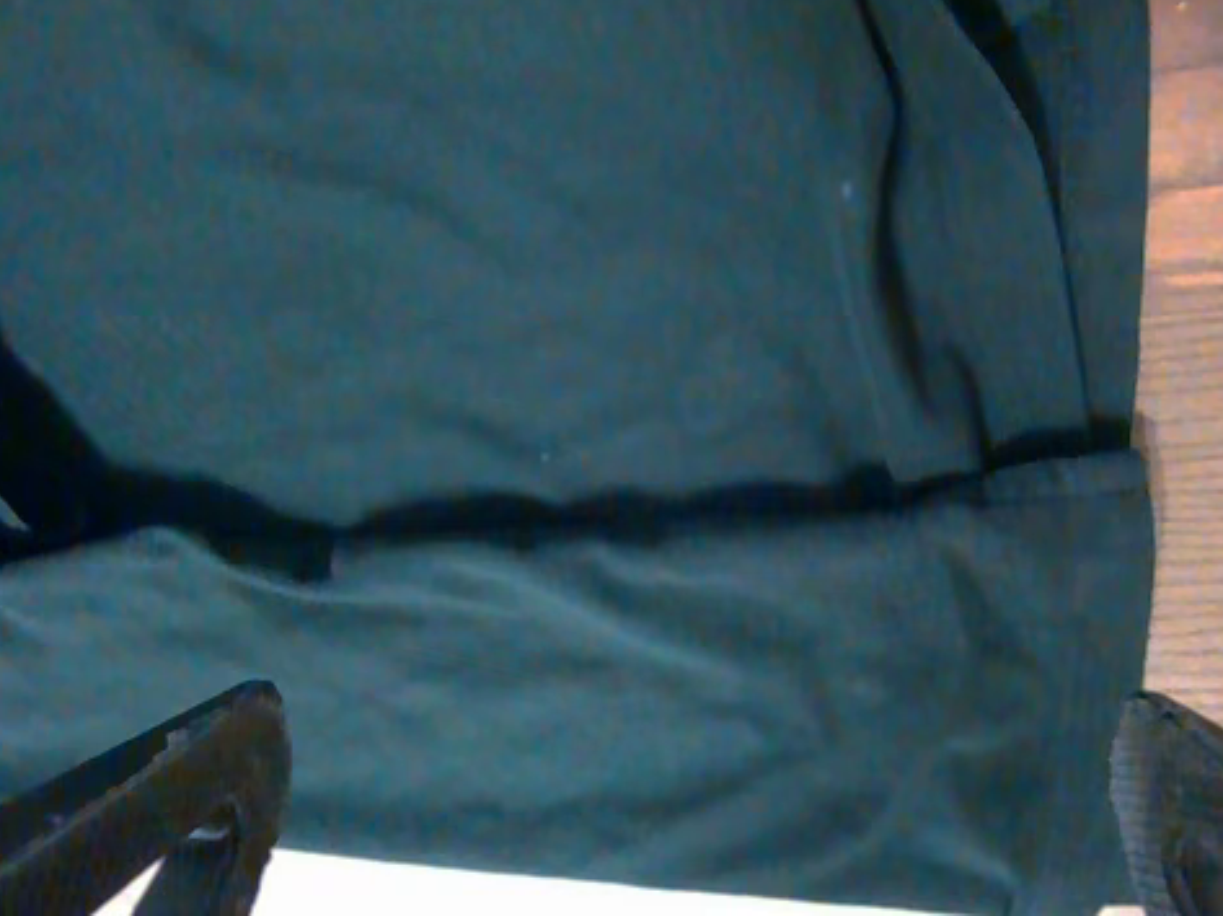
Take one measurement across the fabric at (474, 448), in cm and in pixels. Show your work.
Real size ≈ 30.9 cm
Opposite edges: (99, 448), (1126, 448)
Size in pixels = 1126 - 99 = 1027 px
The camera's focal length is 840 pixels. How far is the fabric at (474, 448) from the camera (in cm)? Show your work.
Distance = focal length * real size / size in pixels = 840 * 30.9 / 1027 = 25.3 cm
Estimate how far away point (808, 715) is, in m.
0.244
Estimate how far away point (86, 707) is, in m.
0.302
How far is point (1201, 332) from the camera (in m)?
0.198
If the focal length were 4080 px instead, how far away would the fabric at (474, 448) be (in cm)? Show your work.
Distance = focal length * real size / size in pixels = 4080 * 30.9 / 1027 = 122.8 cm
